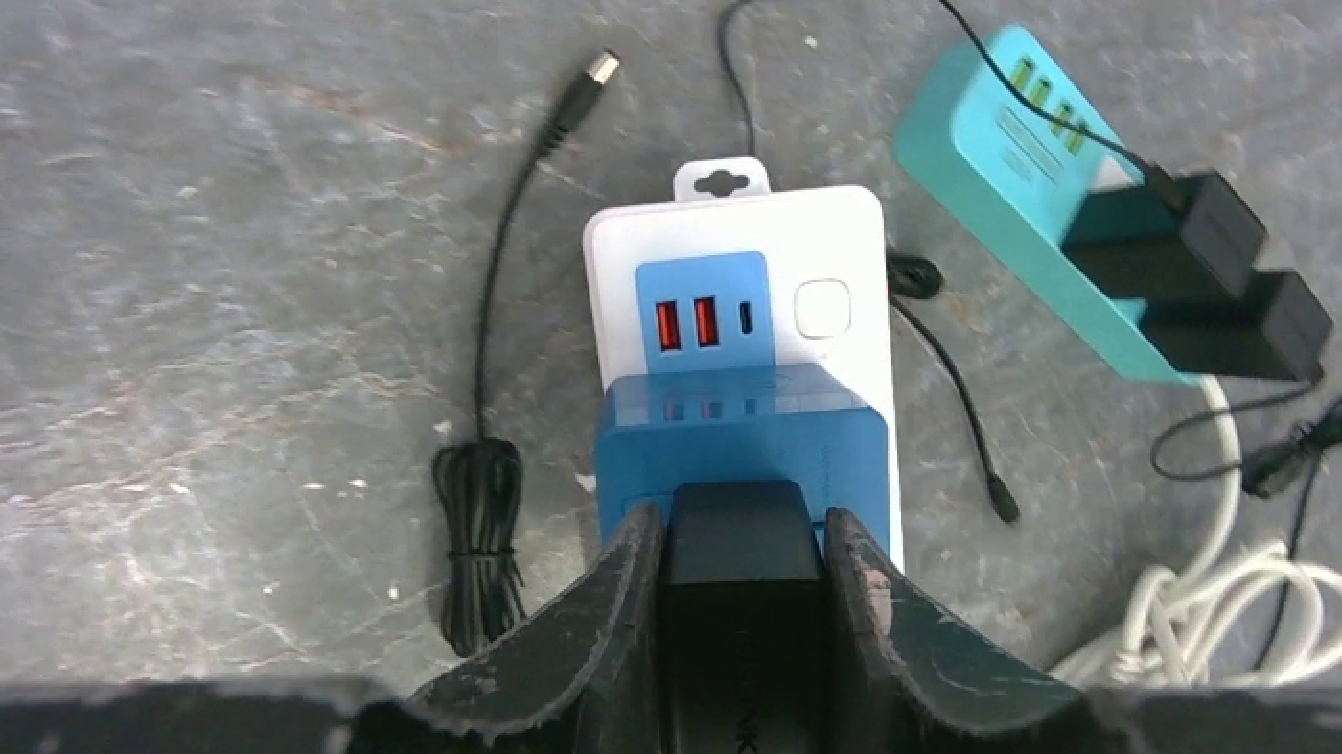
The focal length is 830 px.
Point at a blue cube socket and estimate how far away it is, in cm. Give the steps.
Location: (762, 421)
Endpoints: (597, 448), (886, 458)
Span in the image = √((886 - 597)² + (458 - 448)²) = 289 px
Actual span ≈ 5.7 cm
Distance = focal length · actual span / span in the image = 830 · 5.7 / 289 = 16.4 cm
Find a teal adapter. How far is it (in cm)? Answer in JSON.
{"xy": [999, 162], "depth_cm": 26.7}
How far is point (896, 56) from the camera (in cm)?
28.0
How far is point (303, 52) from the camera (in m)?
0.204
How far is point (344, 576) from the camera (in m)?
0.224
